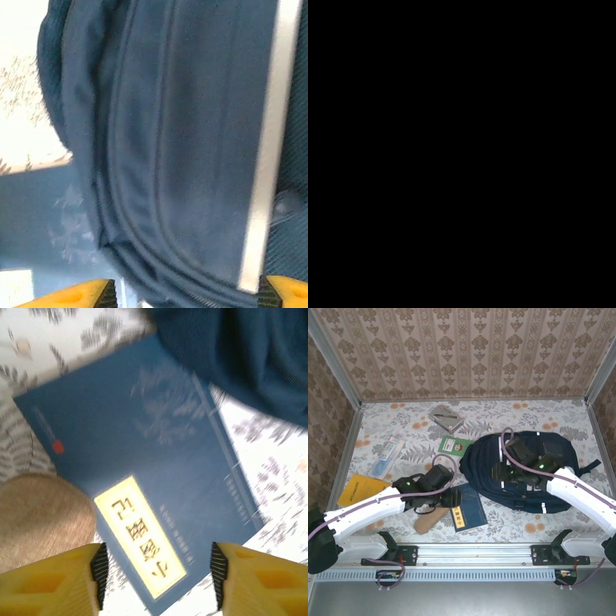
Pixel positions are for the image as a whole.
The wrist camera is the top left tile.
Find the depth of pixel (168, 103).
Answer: 7.2 in
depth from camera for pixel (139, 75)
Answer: 7.8 in
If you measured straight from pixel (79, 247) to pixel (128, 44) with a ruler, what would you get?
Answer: 6.0 in
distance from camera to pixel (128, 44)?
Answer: 8.1 in
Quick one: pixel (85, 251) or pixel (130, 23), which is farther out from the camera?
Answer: pixel (85, 251)
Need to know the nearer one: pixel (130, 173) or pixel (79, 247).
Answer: pixel (130, 173)
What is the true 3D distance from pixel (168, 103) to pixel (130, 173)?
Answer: 1.8 in
